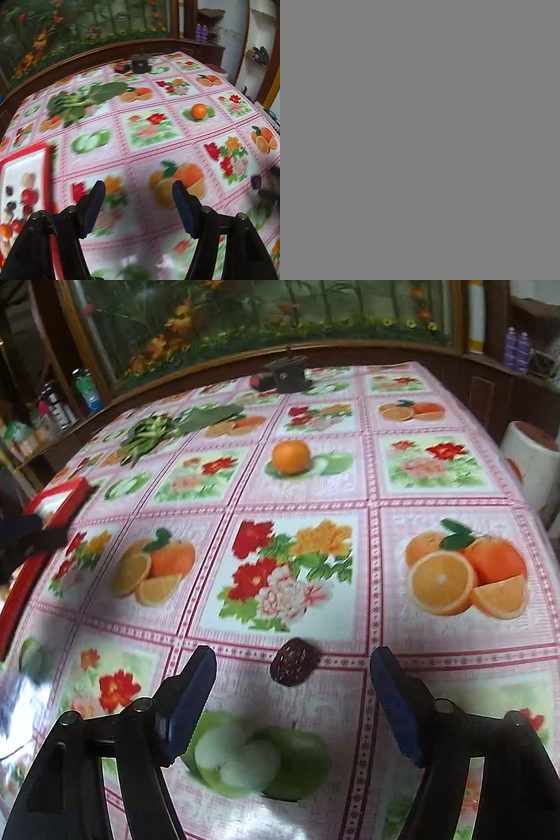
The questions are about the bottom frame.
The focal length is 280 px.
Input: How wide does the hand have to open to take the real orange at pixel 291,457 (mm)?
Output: It measures about 37 millimetres.
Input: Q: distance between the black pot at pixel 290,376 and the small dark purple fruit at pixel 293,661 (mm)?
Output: 440 millimetres
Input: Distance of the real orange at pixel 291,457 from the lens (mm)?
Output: Close to 225 millimetres.
